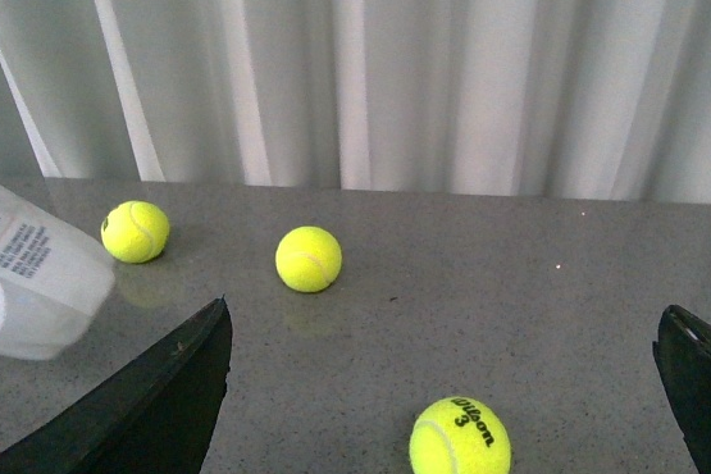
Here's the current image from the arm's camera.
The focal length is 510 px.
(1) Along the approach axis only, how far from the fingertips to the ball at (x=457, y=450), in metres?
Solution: The forward distance from the fingertips along the gripper's pointing direction to the ball at (x=457, y=450) is 0.118 metres.
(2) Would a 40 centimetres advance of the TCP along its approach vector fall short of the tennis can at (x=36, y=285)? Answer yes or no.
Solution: no
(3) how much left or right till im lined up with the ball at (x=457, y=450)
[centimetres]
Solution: The horizontal offset in the image from the tool tip to the ball at (x=457, y=450) is 3.1 centimetres to the right.
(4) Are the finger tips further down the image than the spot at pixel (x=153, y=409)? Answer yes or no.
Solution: No.
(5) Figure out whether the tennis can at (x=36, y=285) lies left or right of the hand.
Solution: With the gripper as reference, the tennis can at (x=36, y=285) sits to the left.
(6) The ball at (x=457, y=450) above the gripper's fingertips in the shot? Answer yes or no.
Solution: No.
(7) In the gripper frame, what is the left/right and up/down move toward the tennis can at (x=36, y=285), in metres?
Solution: The alignment correction needed for the tennis can at (x=36, y=285) in the gripper's own frame is 0.249 metres to the left and 0.149 metres down.
